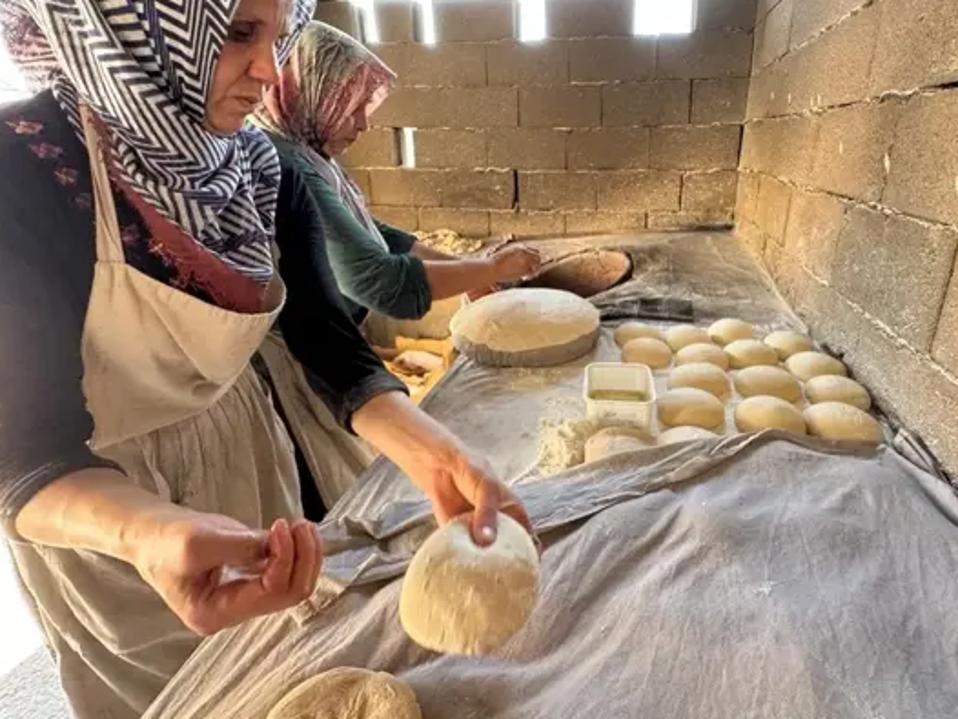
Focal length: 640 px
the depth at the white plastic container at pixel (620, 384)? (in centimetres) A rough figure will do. Around 122 centimetres.
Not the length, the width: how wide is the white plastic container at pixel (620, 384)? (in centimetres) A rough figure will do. About 13 centimetres.
